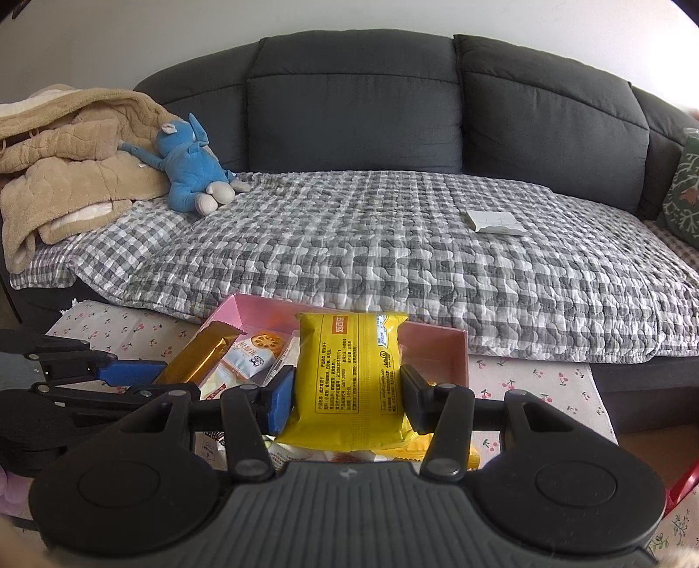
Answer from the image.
[INFO] distance camera to the yellow snack packet near (349,375): 13.0 centimeters
[INFO] pixel (195,360) observed depth: 20.3 centimeters
[INFO] how much farther pixel (273,166) is than pixel (551,486): 73.1 centimeters
